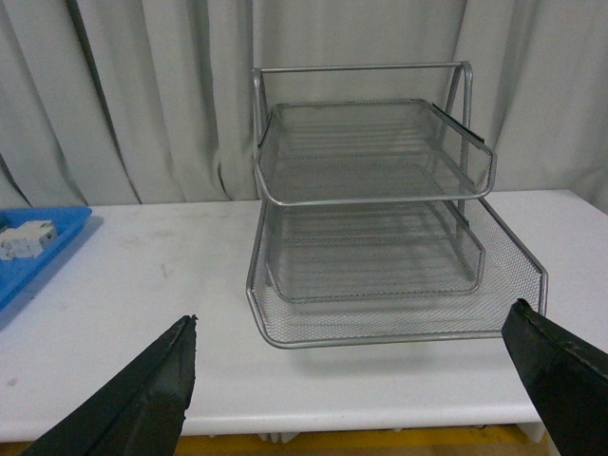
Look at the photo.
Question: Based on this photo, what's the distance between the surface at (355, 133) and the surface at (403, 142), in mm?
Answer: 89 mm

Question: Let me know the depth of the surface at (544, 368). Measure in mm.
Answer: 83 mm

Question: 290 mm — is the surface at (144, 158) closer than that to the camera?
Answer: no

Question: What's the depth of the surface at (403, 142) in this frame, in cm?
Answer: 68.9 cm

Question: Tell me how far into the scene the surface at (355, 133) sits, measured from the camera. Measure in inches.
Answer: 26.9 in

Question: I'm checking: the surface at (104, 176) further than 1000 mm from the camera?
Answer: no

